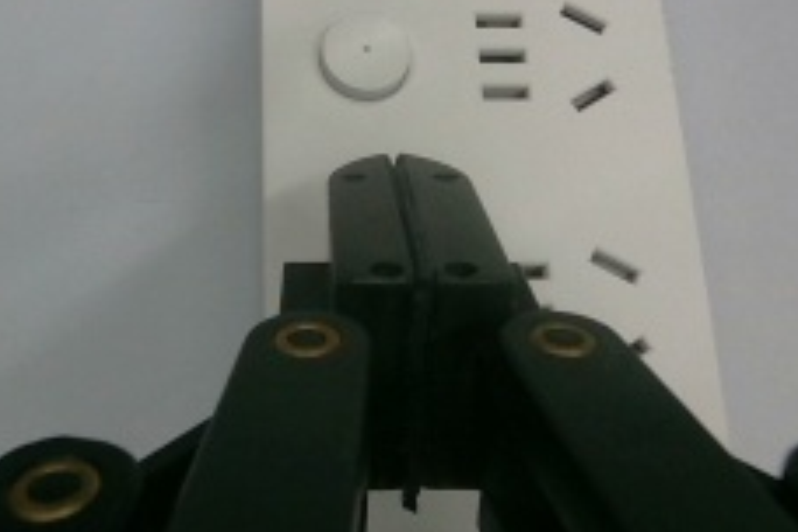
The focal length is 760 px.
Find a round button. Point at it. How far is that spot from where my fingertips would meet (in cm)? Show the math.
Where the fingertips would meet: pixel (407, 272), depth ≈ 11.2 cm
Round button: pixel (369, 47), depth ≈ 12.8 cm
Forward = object depth - fingertip depth = 12.8 - 11.2 = 1.6 cm
Right of the fingertips ≈ -0.5 cm
Down from the fingertips ≈ -3.8 cm
Total distance = sqrt(forward^2 + right^2 + down^2) = sqrt(1.6^2 + (-0.5)^2 + (-3.8)^2) = 4.2 cm
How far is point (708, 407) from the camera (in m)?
0.114
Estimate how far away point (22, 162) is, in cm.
14.9
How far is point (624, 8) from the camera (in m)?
0.133
